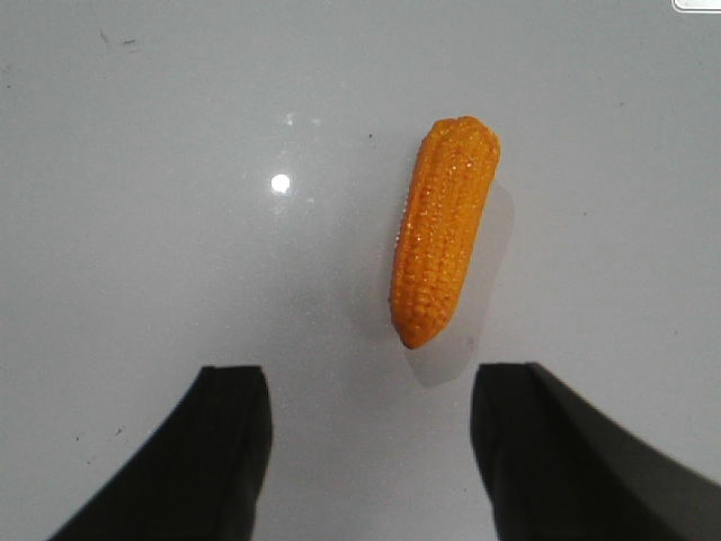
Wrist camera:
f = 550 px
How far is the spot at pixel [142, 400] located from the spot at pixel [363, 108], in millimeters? approx. 229 millimeters
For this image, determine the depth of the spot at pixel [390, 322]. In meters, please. approx. 0.319 meters
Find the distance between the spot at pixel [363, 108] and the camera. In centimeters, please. approx. 37.8 centimeters
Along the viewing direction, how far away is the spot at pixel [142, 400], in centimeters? approx. 31.2 centimeters
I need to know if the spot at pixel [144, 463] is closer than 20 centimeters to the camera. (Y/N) Y
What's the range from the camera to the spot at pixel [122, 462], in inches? approx. 11.8 inches
